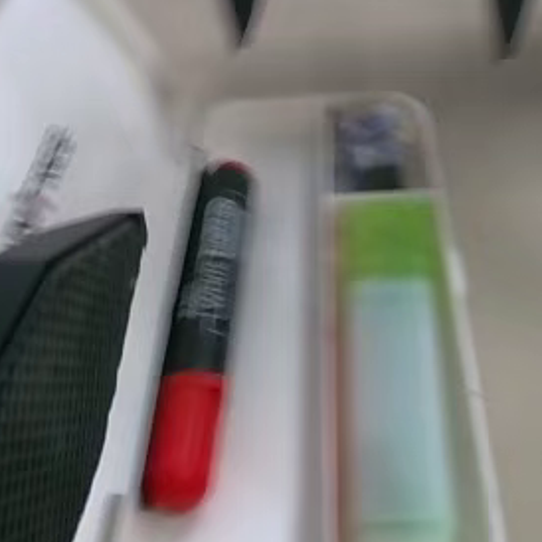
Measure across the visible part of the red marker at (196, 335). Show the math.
Actual span ≈ 1.7 cm
Edges: (170, 331), (229, 341)
Span in the image = √((229 − 170)² + (341 − 331)²) = 60 px
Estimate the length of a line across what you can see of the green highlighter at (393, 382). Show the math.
Actual span ≈ 2.9 cm
Edges: (341, 384), (443, 381)
Span in the image = √((443 − 341)² + (384 − 381)²) = 102 px
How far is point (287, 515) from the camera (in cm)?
19.8
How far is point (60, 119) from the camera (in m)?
0.227
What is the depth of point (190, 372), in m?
0.217
